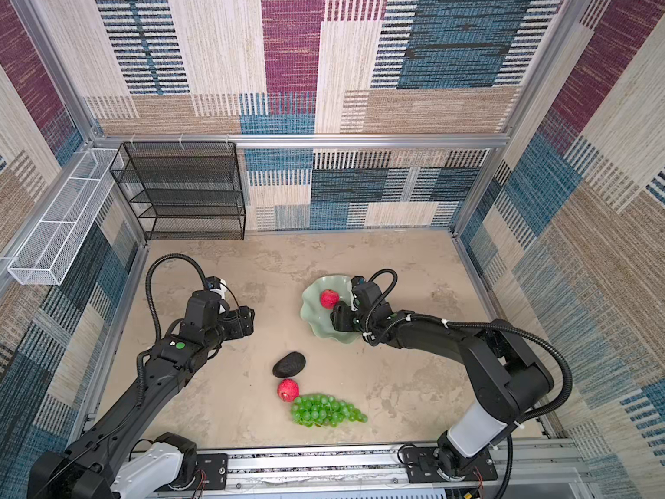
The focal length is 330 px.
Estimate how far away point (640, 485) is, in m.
0.639
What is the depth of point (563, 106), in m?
0.783
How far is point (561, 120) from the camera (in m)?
0.792
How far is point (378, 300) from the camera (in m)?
0.751
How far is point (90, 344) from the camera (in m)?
0.938
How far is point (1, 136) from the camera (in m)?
0.662
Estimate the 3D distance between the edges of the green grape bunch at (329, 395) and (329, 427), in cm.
7.2
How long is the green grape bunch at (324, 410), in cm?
17.1
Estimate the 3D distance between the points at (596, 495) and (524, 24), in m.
1.073
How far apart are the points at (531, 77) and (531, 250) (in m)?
0.446
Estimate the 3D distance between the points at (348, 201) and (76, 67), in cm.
86.6
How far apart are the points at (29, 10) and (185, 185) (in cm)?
53.4
